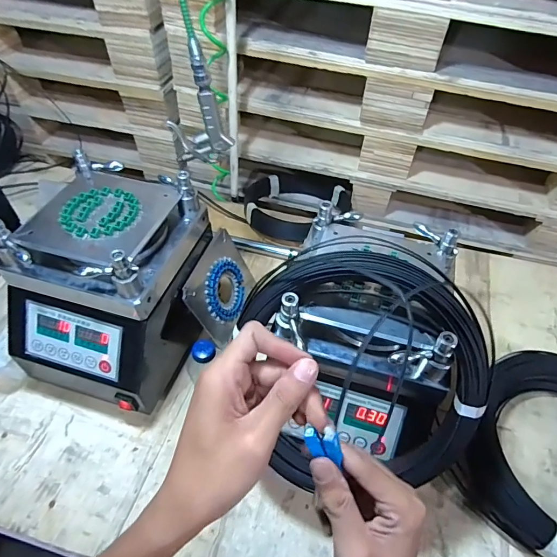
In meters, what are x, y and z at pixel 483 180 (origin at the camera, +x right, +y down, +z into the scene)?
(0.523, -0.250, 0.990)

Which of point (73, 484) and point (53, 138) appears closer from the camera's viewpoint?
point (73, 484)

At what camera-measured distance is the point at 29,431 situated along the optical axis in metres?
0.66

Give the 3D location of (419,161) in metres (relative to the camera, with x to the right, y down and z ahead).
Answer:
(0.380, -0.314, 1.052)

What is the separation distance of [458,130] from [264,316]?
0.70 metres

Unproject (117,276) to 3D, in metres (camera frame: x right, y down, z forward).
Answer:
(-0.197, -0.004, 0.510)

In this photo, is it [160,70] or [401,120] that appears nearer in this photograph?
[401,120]

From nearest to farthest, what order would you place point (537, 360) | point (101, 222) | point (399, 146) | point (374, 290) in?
point (374, 290) → point (101, 222) → point (537, 360) → point (399, 146)

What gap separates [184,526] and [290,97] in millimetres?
916

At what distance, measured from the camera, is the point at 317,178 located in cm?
106.6

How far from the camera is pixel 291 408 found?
26.8 cm

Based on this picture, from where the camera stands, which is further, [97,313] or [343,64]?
[343,64]

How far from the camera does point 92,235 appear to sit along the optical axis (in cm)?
55.7

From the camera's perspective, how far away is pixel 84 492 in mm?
603

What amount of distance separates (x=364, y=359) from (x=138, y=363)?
12.73 inches

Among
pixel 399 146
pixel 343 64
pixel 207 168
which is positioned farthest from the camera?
pixel 207 168

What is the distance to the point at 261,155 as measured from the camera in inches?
40.64

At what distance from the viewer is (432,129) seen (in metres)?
0.88

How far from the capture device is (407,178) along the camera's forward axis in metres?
0.96

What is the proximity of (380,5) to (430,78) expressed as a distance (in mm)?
166

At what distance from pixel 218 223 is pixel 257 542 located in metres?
0.67

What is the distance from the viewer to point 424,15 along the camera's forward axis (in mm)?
723

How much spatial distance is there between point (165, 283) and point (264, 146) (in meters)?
0.56
